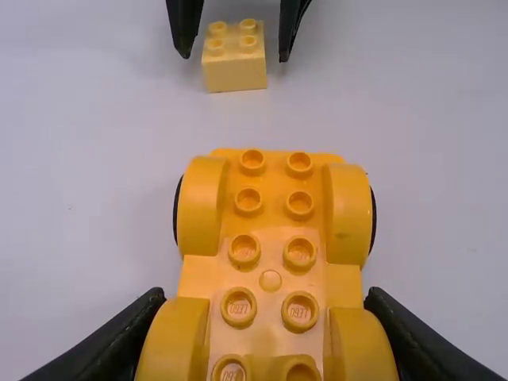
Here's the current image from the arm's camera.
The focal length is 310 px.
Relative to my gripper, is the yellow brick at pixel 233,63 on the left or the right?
left
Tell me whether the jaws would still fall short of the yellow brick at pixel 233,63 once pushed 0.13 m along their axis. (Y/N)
N.
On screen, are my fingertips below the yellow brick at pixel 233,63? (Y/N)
Y.
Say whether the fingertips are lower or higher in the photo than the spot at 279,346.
Higher.
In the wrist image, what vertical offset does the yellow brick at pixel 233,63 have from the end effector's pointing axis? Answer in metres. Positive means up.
+0.063
